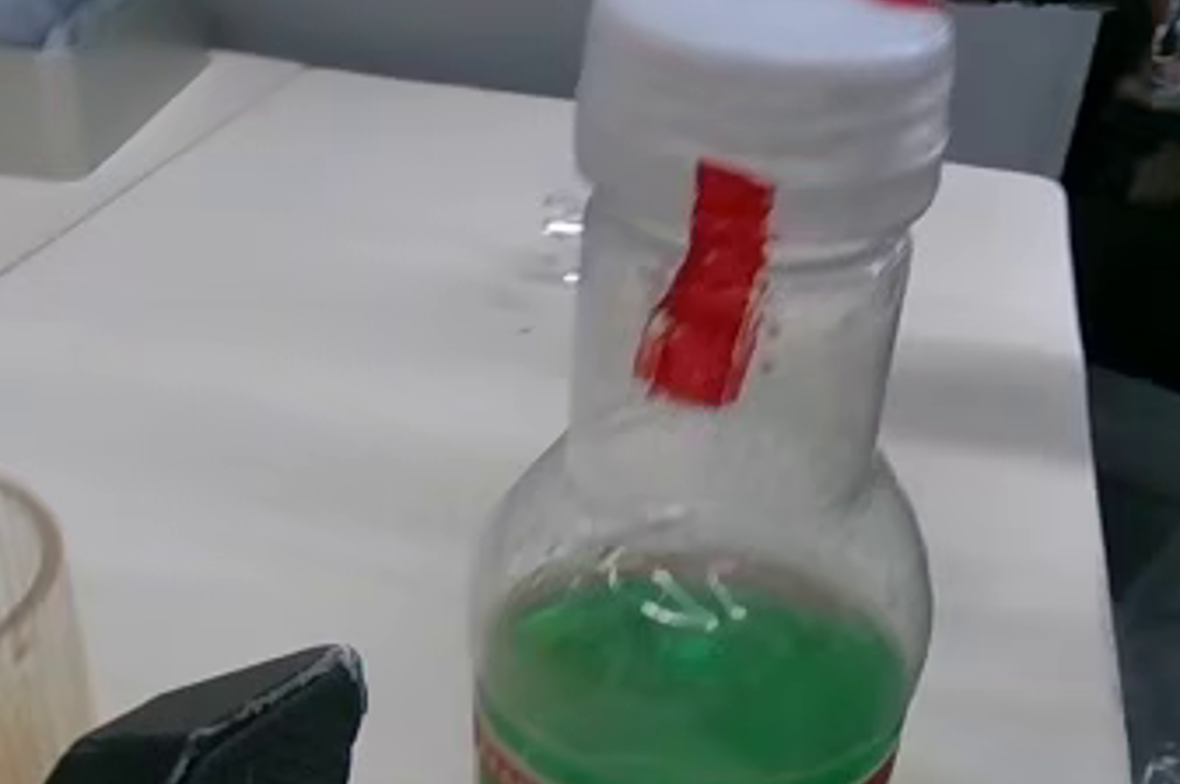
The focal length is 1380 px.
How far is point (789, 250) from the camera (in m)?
0.14
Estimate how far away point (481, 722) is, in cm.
18.6
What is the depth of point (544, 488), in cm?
17.9
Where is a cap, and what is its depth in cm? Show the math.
Position in the image: (800, 75)
Edges: (581, 73), (946, 116)
Size in the image = sqrt((946 - 581)^2 + (116 - 73)^2) = 368 px
Actual size ≈ 3.9 cm
Depth = focal length * actual size / size in the image = 1380 * 3.9 / 368 = 14.6 cm
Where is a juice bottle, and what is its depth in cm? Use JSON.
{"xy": [709, 572], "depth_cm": 17.0}
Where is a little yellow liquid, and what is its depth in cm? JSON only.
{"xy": [800, 701], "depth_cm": 17.2}
